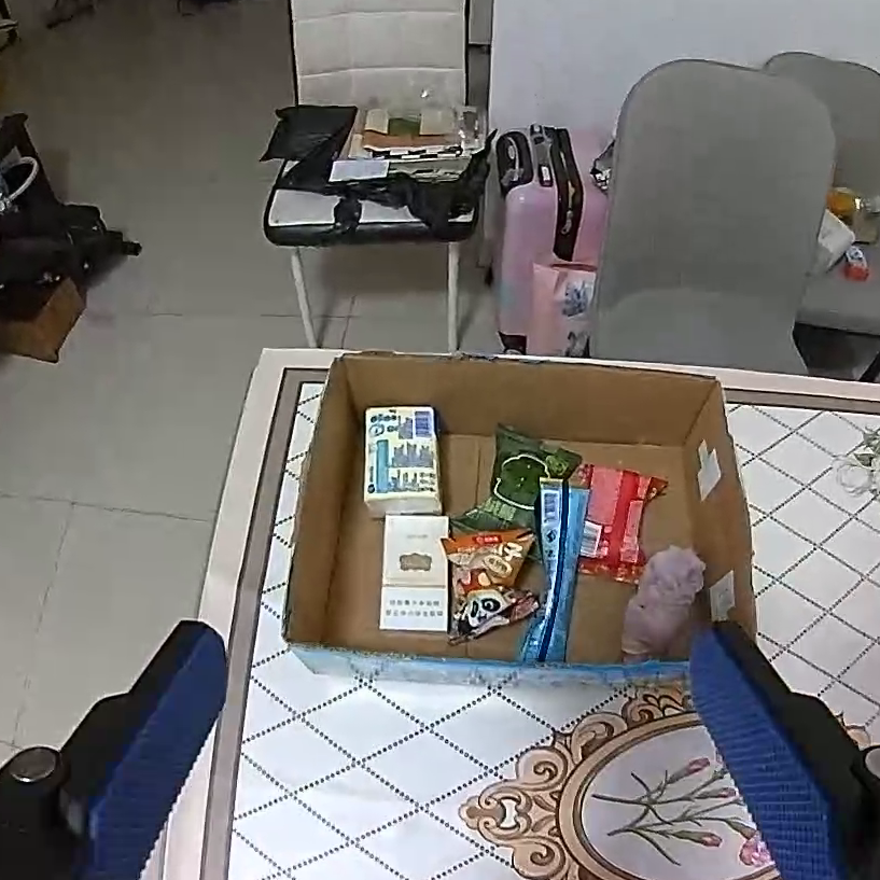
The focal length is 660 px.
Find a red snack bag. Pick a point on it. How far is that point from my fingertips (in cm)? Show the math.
Where the fingertips would meet: at (453, 616), depth ≈ 13.1 cm
Red snack bag: at (620, 494), depth ≈ 56.9 cm
Ahead = object depth - fingertip depth = 56.9 - 13.1 = 43.8 cm
Right of the fingertips ≈ 14.7 cm
Down from the fingertips ≈ 1.0 cm
Straight-line distance = sqrt(ahead^2 + right^2 + down^2) = sqrt(43.8^2 + 14.7^2 + 1.0^2) = 46.2 cm
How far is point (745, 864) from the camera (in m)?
0.43
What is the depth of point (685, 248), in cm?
105.2
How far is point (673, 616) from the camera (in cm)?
49.6
